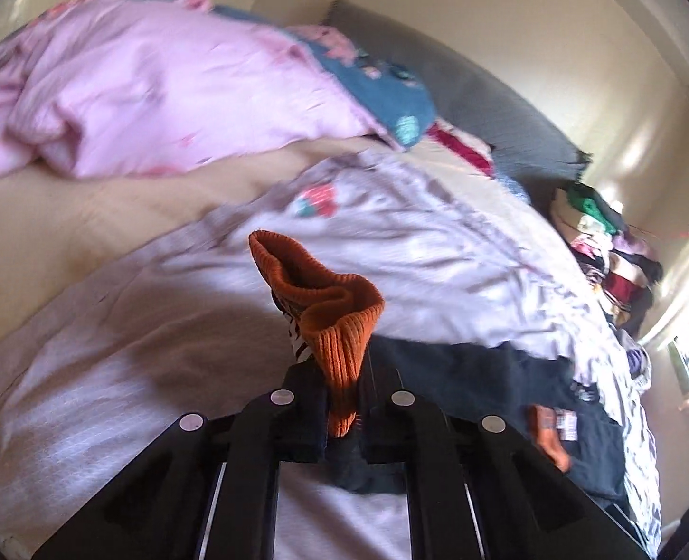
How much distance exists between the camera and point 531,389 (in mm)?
287

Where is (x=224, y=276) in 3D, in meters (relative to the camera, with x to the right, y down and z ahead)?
(-0.096, -0.003, 0.222)

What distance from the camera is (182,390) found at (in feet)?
0.498

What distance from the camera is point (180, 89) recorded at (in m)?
0.217

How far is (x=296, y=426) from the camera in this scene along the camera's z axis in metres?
0.072

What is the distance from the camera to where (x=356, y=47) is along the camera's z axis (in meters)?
1.342

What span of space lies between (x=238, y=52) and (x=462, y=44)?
6.618ft

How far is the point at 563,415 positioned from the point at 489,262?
1.003 ft

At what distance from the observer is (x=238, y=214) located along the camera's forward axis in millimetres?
281

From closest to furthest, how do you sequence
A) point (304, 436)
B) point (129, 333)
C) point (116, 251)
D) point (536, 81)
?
1. point (304, 436)
2. point (129, 333)
3. point (116, 251)
4. point (536, 81)

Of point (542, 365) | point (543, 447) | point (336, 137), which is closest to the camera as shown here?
point (543, 447)

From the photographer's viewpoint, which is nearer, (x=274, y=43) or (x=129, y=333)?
(x=129, y=333)

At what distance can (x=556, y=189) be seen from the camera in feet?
5.253

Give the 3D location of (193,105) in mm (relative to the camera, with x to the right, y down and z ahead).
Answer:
(-164, -188, 244)

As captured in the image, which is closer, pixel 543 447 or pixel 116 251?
pixel 116 251

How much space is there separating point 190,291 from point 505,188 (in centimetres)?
173.4

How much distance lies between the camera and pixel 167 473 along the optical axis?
47mm

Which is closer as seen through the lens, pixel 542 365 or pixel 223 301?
pixel 223 301

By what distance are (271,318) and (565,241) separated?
6.145ft

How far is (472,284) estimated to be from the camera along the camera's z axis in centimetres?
40.5

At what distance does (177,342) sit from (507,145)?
2.073 meters

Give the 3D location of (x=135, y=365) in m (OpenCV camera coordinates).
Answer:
(-0.130, 0.055, 0.143)

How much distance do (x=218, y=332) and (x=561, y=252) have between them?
1.445 metres
